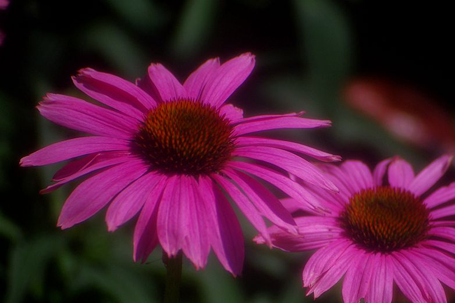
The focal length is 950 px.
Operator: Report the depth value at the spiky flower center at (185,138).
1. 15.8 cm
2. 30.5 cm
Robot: 2
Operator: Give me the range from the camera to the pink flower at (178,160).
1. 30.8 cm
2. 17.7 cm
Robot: 1
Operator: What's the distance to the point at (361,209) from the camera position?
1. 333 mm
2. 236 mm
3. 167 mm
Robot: 1
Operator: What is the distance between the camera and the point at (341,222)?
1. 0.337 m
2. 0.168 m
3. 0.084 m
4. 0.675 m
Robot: 1
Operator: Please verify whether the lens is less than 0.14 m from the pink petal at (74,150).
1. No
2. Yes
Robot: 1
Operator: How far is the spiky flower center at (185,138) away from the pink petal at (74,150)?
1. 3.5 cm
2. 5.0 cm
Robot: 1
